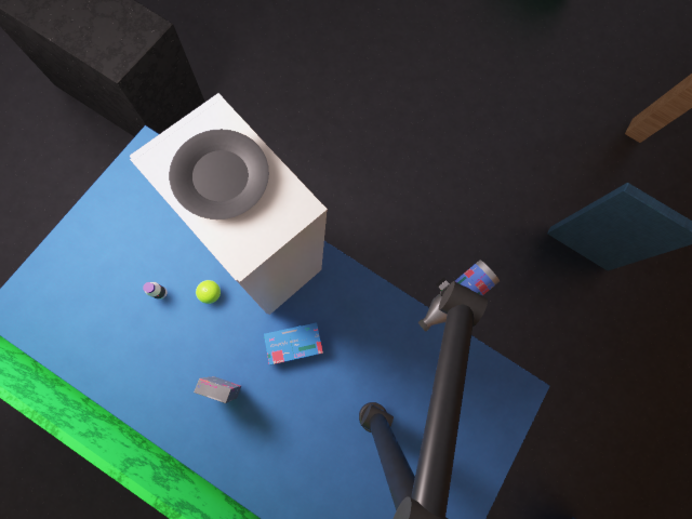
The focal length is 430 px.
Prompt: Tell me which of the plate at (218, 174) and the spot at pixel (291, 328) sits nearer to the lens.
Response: the plate at (218, 174)

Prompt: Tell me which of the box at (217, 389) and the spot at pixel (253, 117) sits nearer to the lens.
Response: the box at (217, 389)

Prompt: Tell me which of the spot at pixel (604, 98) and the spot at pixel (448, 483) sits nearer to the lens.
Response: the spot at pixel (448, 483)

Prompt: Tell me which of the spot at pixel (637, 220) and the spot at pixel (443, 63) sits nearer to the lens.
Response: the spot at pixel (637, 220)

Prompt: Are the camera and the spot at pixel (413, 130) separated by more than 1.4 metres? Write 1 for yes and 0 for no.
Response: 1

